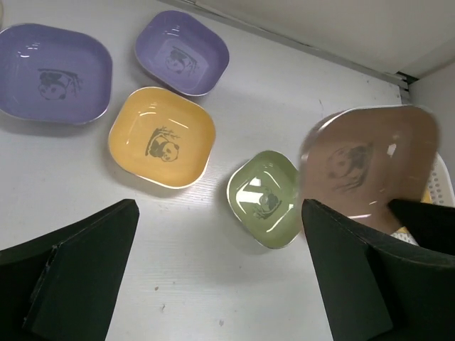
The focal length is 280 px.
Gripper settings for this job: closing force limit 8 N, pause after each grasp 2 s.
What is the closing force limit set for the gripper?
8 N
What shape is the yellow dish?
Square with rounded corners
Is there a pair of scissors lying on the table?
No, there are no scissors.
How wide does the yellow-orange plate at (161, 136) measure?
14.1 cm.
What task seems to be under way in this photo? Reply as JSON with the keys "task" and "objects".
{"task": "picking up or moving dishes", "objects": "small colored dishes with a panda design"}
